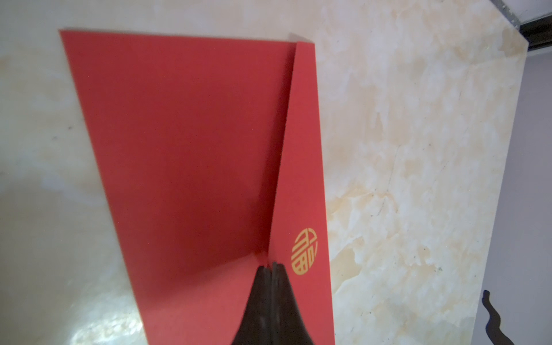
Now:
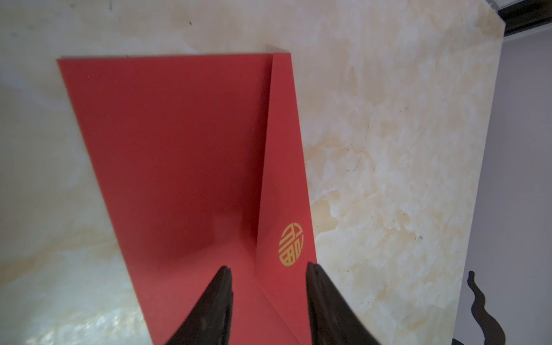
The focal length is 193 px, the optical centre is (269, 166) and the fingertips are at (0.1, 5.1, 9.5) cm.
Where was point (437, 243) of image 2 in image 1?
[456, 271]
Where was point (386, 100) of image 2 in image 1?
[410, 140]
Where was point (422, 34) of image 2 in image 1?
[447, 69]
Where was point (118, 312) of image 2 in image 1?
out of view
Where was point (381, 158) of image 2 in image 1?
[404, 198]
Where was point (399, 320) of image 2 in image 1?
out of view
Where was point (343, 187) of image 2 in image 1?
[367, 232]
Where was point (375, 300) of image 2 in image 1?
[395, 336]
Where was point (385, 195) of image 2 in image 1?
[407, 234]
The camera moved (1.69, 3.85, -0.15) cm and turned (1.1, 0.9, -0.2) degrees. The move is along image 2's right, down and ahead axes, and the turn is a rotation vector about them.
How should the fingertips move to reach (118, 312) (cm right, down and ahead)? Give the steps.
In image 1: out of view, so can't triangulate
Depth by eye ≈ 9.7 cm
Right of the camera ≈ -7.6 cm
Down from the camera ≈ 6.9 cm
From the fingertips = (right, down, depth) - fingertips = (-7.6, 6.9, 9.7) - (0.1, 5.1, 9.5) = (-7.7, 1.8, 0.2) cm
Is that point where the fingertips would close? no
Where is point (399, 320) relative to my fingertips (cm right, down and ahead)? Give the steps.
In image 1: out of view, so can't triangulate
Depth by eye ≈ 22.3 cm
Right of the camera ≈ 15.0 cm
Down from the camera ≈ 16.6 cm
From the fingertips = (right, down, depth) - fingertips = (15.0, 16.6, 22.3) - (0.1, 5.1, 9.5) = (14.9, 11.5, 12.8) cm
Is that point where the fingertips would close? no
